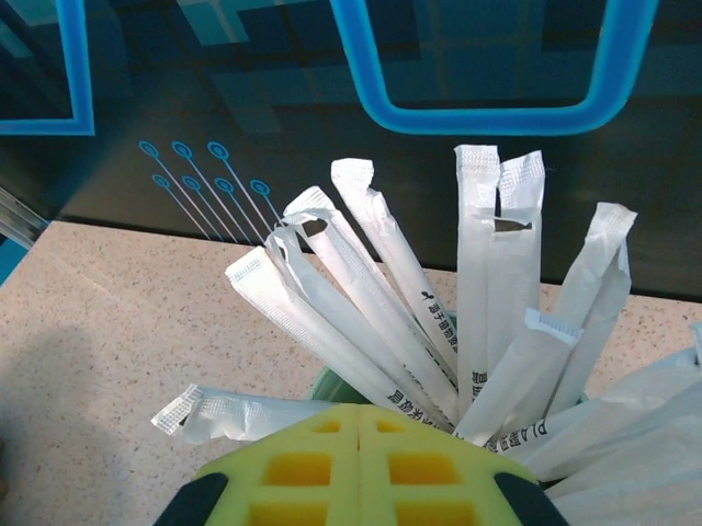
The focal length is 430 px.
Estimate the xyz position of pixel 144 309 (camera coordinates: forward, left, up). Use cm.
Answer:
(42.8, 20.9, -4.2)

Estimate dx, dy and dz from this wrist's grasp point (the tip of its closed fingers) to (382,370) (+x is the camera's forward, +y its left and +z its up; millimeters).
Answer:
(77, -10, -6)

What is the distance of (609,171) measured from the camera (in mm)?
230

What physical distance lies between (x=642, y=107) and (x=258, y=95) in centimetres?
20.7

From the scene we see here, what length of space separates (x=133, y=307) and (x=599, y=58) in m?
0.435

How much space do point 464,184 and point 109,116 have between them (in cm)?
32.3

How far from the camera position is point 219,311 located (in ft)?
1.317

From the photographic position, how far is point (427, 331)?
163 mm

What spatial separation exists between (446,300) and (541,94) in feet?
0.579

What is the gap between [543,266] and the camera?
0.317m

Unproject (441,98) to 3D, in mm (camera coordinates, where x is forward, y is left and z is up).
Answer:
(226, -47, 89)

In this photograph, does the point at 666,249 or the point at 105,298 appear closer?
the point at 666,249

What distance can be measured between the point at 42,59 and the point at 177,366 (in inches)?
10.11

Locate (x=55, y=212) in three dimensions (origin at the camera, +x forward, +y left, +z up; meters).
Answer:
(0.547, 0.382, 0.071)

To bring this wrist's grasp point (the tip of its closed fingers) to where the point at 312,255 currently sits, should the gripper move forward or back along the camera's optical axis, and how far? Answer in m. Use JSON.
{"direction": "forward", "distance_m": 0.051}

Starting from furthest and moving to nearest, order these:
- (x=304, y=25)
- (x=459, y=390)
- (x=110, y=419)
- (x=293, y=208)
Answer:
(x=110, y=419), (x=304, y=25), (x=459, y=390), (x=293, y=208)

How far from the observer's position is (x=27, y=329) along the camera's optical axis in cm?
46.0

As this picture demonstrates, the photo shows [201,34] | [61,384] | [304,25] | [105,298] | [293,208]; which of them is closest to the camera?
[293,208]

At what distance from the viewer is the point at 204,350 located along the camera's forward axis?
38.2cm

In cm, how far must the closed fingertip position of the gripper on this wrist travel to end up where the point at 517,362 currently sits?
5.7

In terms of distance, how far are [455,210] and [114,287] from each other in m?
0.369

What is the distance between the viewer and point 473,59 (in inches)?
7.98

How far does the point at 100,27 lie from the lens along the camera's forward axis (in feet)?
0.852

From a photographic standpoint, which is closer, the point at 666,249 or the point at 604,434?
the point at 604,434

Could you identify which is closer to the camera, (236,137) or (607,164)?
(607,164)

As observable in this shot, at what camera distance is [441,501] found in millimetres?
57

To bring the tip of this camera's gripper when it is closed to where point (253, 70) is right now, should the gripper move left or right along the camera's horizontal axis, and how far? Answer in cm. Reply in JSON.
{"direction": "left", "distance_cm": 5.9}
